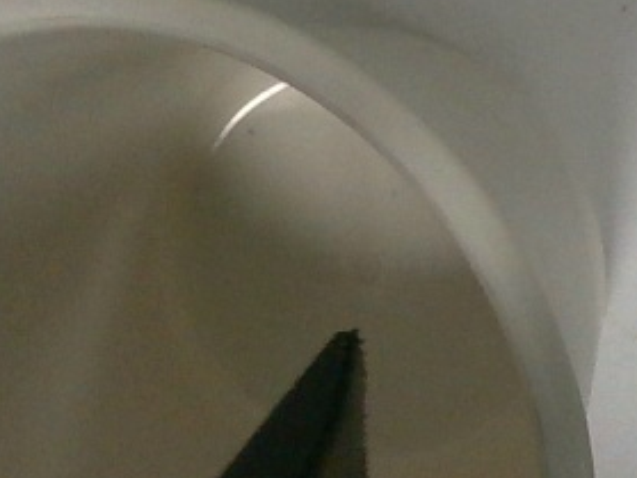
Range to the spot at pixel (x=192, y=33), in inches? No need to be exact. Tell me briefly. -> The spot at pixel (x=192, y=33) sits 3 inches from the camera.
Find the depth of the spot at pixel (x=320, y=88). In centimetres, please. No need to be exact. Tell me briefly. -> From the lens, the spot at pixel (x=320, y=88) is about 8 centimetres away.
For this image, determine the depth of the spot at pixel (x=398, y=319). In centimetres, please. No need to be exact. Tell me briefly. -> Relative to the camera, the spot at pixel (x=398, y=319) sits at a depth of 17 centimetres.
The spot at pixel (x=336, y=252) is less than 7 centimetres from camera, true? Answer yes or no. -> no
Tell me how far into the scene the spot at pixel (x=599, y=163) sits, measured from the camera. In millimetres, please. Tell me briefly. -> From where the picture was taken, the spot at pixel (x=599, y=163) is about 155 millimetres away.
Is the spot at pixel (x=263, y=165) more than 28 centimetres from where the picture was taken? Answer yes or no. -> no
